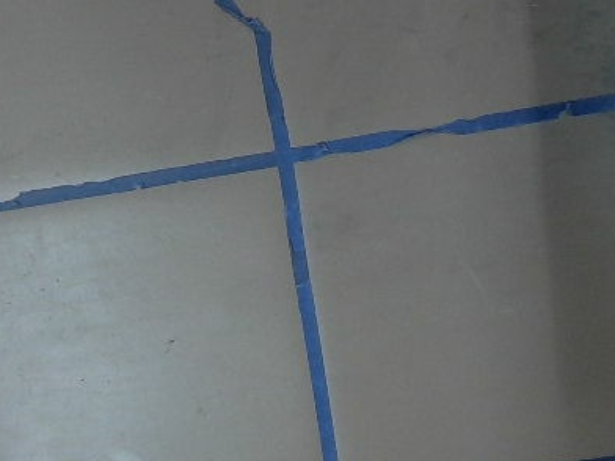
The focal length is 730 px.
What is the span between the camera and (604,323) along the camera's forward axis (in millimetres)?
488

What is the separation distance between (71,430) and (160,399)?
0.222 ft

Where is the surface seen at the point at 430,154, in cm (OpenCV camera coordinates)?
(7.8, -4.8, 46.9)

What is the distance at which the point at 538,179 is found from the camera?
1.549 feet

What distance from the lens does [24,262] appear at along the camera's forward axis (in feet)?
1.56

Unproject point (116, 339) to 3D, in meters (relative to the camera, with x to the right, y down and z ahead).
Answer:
(-0.129, 0.074, 0.484)

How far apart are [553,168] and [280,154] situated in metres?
0.17

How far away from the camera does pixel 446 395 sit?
0.49m

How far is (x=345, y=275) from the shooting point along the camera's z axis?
480mm

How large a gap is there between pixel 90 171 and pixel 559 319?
32.3cm

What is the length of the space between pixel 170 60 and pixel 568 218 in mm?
274

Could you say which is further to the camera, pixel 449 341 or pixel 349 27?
pixel 449 341

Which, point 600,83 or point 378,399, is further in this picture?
point 378,399

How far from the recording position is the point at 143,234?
0.47 m

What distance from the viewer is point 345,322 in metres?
0.48

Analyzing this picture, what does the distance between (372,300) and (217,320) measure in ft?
0.34

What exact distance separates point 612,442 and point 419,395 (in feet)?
0.45

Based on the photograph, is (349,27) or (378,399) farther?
(378,399)

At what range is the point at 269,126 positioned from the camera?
1.522 feet

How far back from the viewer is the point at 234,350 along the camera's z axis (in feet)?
1.60

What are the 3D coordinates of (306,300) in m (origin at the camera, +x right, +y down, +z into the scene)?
(-0.001, 0.047, 0.482)
